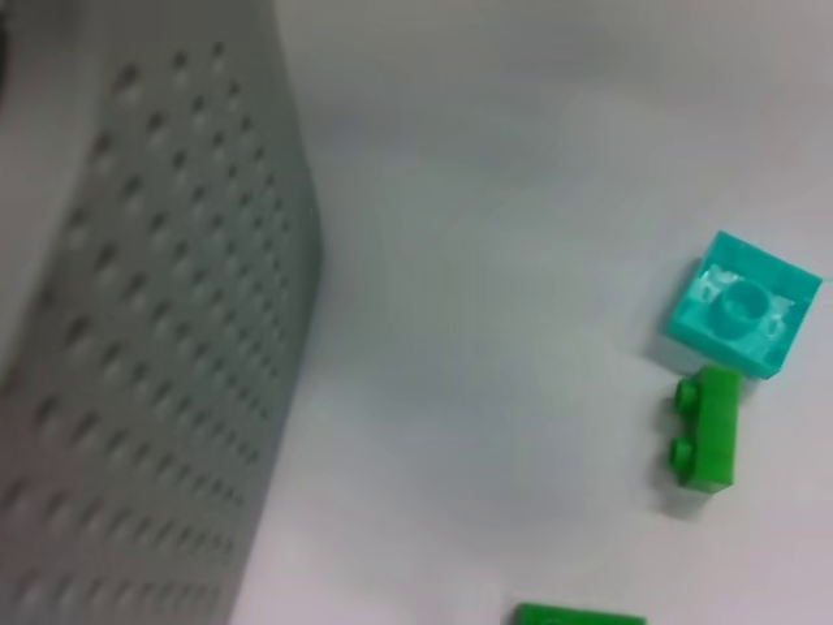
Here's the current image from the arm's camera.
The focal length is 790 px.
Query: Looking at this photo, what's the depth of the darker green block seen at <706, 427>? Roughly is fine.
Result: 21 cm
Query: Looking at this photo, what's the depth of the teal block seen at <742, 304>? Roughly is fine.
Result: 23 cm
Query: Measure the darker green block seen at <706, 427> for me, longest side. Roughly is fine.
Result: 3 cm
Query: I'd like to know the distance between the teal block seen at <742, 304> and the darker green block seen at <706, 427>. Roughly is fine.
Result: 4 cm
